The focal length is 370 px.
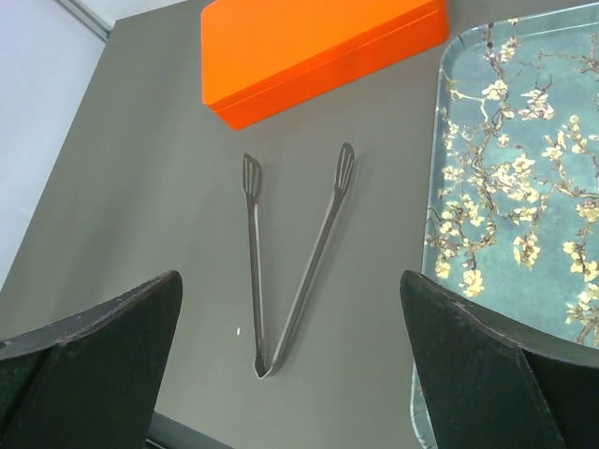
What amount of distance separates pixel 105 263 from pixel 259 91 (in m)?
0.360

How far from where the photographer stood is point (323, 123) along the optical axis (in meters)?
0.479

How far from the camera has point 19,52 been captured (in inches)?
28.81

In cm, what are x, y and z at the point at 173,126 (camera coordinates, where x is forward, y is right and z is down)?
(61.3, -21.1, -16.9)

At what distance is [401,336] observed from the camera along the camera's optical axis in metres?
0.353

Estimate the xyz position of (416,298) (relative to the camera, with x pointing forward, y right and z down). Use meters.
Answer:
(0.131, 0.042, 0.026)

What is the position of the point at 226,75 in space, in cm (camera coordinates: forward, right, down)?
(49.2, -9.9, -20.5)

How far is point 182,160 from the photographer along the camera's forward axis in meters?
0.574

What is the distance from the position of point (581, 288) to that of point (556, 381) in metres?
0.306

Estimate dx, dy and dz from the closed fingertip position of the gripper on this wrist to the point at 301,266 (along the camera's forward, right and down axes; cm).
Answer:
(27.5, 0.6, 2.4)

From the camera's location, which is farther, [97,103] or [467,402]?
[97,103]

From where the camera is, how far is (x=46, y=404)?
68 millimetres

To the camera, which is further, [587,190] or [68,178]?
[68,178]

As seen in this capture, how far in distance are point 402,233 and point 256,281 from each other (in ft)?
0.590

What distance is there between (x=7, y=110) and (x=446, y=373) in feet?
3.024

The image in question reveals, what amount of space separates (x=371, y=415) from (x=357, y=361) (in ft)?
0.162

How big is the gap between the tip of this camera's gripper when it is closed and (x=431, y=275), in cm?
24.7

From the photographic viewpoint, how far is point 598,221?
31.0 centimetres

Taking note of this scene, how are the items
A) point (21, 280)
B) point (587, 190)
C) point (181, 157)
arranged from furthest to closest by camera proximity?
point (21, 280) > point (181, 157) > point (587, 190)

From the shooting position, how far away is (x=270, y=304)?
1.394 ft

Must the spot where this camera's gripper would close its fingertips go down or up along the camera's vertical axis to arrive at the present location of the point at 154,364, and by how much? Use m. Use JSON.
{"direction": "down", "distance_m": 0.025}

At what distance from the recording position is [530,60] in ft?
1.260

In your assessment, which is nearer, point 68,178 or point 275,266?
point 275,266

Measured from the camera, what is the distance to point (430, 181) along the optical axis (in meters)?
0.377

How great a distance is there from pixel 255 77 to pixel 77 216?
425 mm

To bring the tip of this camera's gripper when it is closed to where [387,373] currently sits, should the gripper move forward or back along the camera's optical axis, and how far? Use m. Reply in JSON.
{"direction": "forward", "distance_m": 0.198}

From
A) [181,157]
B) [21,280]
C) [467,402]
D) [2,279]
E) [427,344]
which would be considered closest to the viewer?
[467,402]
